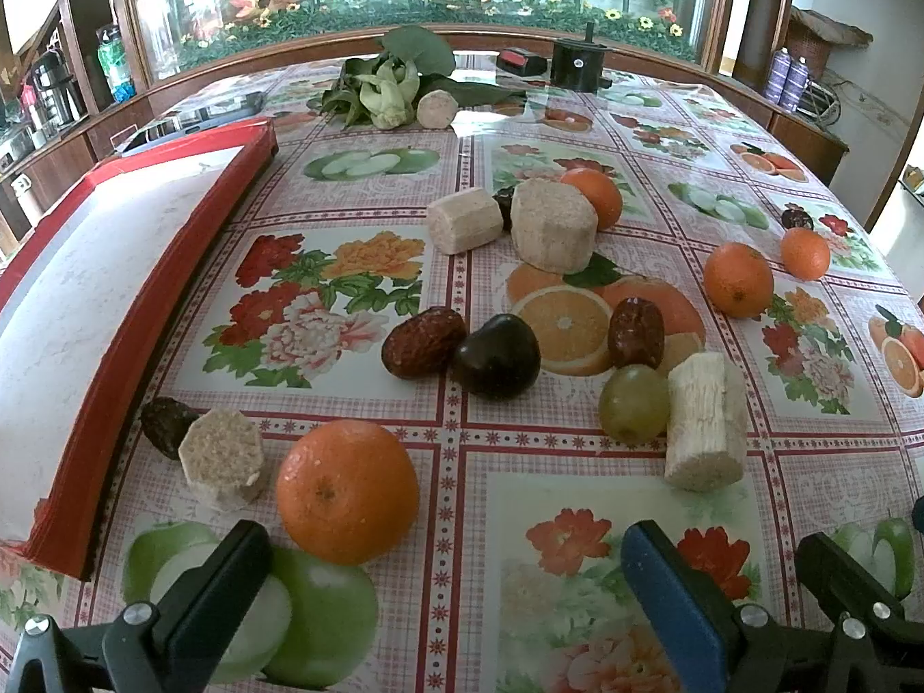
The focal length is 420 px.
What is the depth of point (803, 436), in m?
0.128
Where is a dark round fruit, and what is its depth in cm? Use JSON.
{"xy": [495, 361], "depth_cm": 12.4}
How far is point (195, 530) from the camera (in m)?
0.111
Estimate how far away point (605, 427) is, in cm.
12.5
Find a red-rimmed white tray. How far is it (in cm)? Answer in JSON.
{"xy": [157, 216], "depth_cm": 21.3}
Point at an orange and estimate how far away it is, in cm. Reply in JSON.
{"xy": [347, 482], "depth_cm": 9.0}
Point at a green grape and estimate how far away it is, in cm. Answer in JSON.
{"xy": [635, 408], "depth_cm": 11.8}
